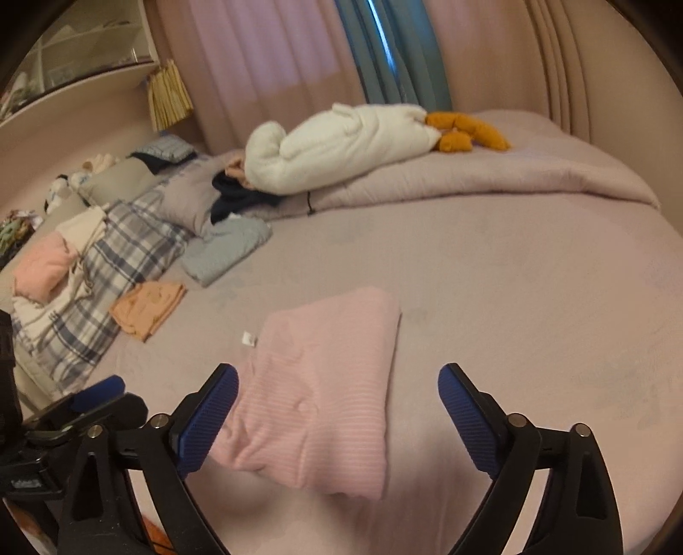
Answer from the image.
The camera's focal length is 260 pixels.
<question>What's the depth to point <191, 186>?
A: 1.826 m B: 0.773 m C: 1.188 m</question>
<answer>B</answer>
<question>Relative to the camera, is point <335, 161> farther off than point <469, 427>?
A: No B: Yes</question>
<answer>B</answer>
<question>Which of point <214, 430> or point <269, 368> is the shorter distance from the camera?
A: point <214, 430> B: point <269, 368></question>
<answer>A</answer>
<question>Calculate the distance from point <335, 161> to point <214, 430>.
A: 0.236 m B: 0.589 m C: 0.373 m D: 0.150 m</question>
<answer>B</answer>
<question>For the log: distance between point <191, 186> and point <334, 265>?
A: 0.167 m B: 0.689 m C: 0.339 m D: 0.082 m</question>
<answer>B</answer>
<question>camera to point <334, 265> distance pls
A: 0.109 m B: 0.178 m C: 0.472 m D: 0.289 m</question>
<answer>C</answer>
